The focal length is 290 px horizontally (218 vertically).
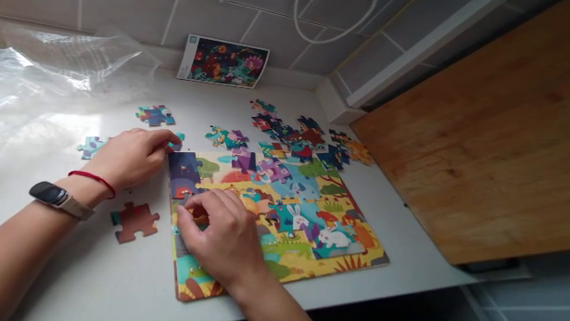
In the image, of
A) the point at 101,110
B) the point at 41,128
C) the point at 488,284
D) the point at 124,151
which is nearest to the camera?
the point at 124,151

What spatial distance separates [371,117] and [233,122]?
325mm

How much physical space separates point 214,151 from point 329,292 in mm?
282

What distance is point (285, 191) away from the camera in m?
0.501

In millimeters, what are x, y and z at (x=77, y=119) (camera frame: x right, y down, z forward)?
(-321, -77, 389)

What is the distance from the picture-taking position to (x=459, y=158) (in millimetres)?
558

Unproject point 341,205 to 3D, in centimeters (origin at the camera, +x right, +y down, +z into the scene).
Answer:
(8.5, 9.0, 54.2)

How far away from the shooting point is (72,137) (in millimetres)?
368

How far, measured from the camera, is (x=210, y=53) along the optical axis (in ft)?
1.683

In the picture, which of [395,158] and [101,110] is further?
[395,158]

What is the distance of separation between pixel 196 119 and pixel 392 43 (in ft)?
1.471

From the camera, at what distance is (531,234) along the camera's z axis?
19.94 inches

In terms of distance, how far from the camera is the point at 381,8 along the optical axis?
0.538 meters

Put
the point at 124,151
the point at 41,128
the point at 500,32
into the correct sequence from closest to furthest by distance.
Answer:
1. the point at 124,151
2. the point at 41,128
3. the point at 500,32

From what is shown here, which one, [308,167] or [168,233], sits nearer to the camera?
[168,233]

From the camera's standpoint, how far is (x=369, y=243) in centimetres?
52.0

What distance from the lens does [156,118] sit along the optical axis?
452 mm

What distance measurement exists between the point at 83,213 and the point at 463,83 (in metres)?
0.622

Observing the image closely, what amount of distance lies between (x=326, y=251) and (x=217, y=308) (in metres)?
0.174

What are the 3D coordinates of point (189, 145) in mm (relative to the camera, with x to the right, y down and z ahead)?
(-156, -30, 459)

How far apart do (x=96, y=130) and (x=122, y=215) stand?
0.559 ft

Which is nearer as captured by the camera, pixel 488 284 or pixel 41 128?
pixel 41 128

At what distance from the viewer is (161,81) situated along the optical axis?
1.677 ft
